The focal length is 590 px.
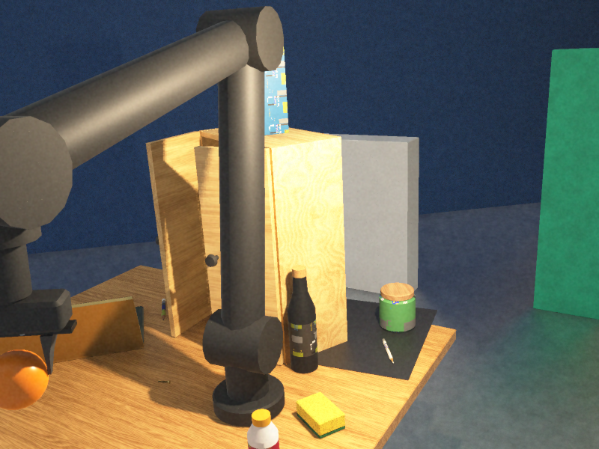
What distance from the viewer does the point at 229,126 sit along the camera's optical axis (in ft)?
3.311

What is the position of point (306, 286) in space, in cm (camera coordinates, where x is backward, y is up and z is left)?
(-121.7, -13.0, -1.5)

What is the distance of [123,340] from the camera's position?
135.4cm

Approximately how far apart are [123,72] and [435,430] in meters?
1.813

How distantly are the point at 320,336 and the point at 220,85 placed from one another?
613 mm

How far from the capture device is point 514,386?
7.699 feet

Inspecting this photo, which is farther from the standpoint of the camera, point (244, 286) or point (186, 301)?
point (186, 301)

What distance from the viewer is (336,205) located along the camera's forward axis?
126.7 cm

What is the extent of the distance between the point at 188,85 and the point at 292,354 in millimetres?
657

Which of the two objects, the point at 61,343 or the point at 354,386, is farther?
the point at 61,343

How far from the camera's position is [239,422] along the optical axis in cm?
108.7

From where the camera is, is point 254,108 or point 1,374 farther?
point 254,108

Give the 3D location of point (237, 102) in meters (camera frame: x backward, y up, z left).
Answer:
(-0.998, 0.208, 0.105)

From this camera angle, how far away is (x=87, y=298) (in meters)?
1.693

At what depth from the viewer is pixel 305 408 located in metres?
1.081

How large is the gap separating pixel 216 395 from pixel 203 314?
16.03 inches

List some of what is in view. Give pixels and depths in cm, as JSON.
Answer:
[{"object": "bottle", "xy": [262, 432], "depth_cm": 93.0}, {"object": "sponge", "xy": [320, 414], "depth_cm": 106.1}, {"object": "jar", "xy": [397, 307], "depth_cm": 137.6}]

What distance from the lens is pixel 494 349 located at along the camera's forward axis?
2.622 metres
